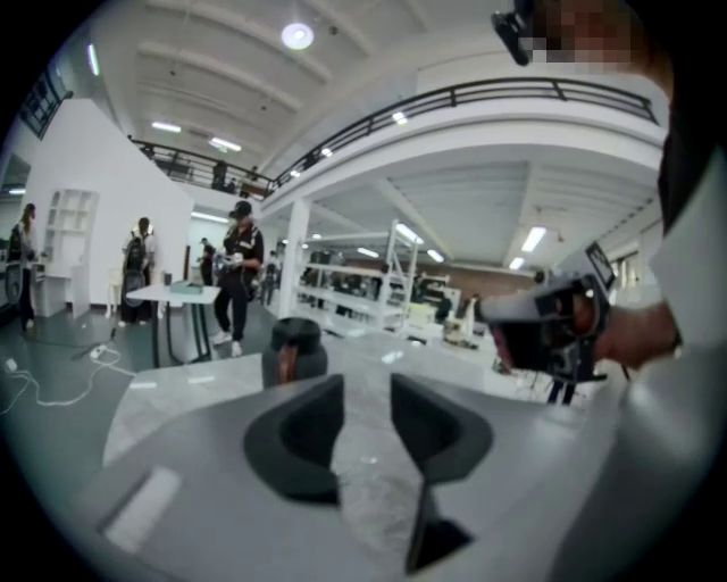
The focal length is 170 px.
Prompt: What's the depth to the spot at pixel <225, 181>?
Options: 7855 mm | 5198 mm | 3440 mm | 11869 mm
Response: 3440 mm

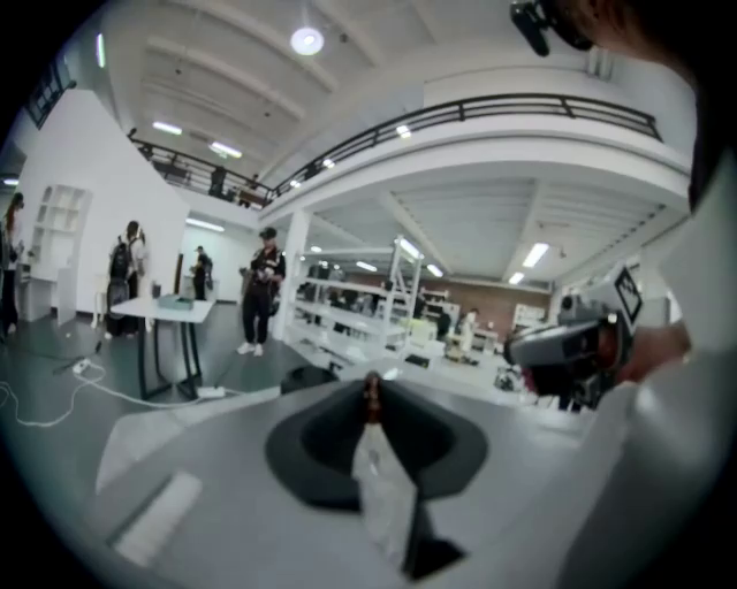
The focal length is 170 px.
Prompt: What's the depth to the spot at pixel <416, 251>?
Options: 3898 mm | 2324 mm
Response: 3898 mm

